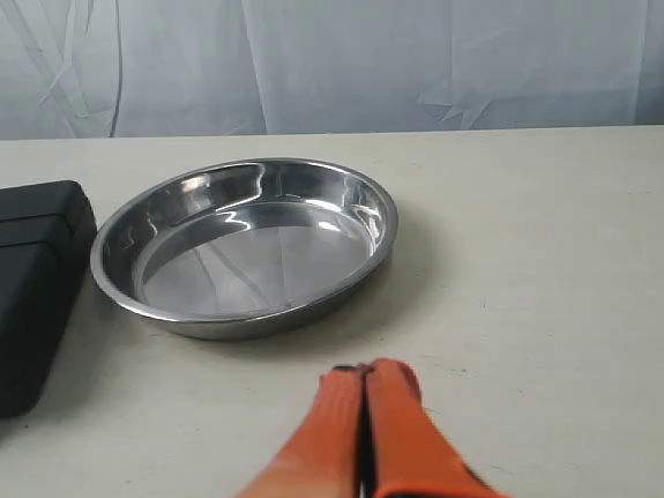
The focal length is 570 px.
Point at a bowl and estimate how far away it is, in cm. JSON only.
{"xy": [248, 242], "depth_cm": 50.0}
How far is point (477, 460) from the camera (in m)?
0.308
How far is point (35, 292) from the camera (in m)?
0.382
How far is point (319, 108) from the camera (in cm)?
75.0
